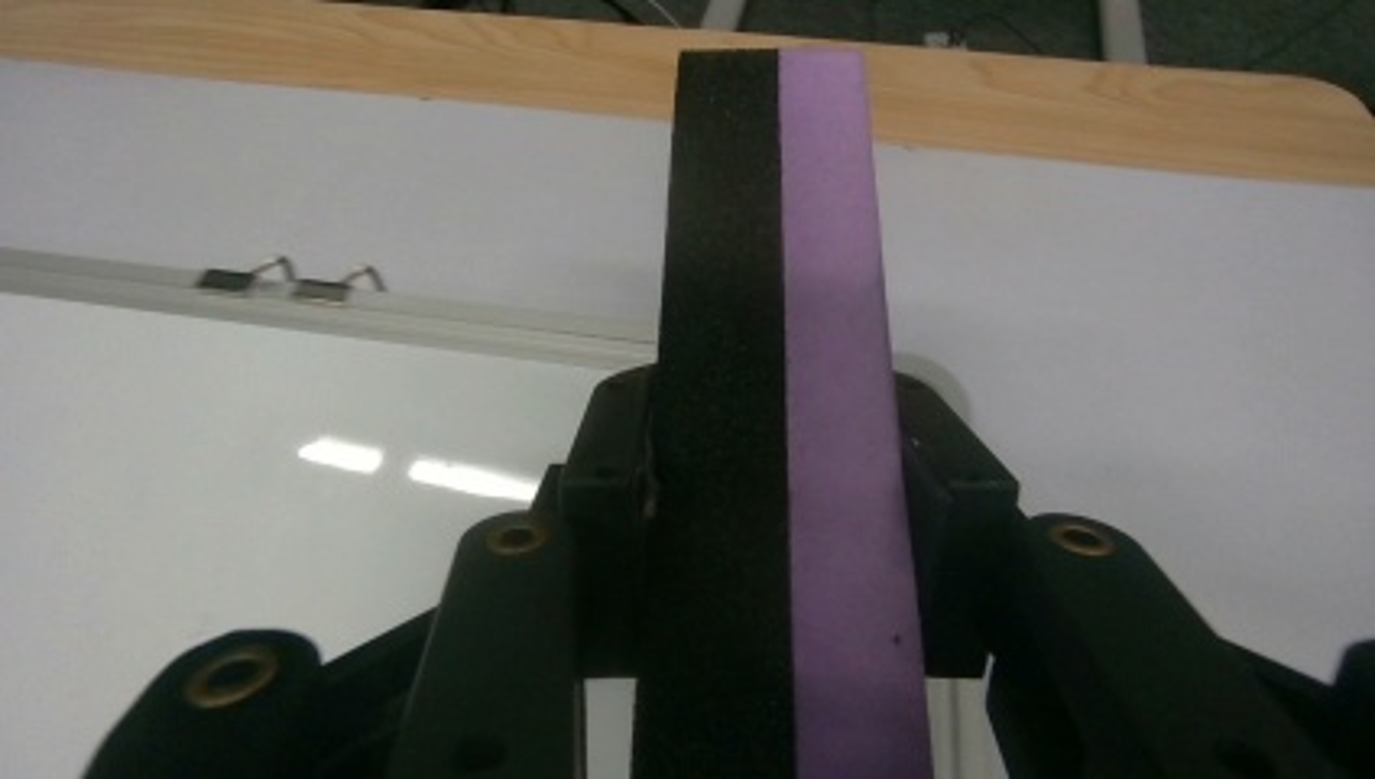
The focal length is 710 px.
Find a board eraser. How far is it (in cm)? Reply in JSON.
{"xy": [779, 692], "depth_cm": 7.3}
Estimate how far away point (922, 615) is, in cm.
7.9
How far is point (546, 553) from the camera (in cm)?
7.0
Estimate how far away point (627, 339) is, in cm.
21.4
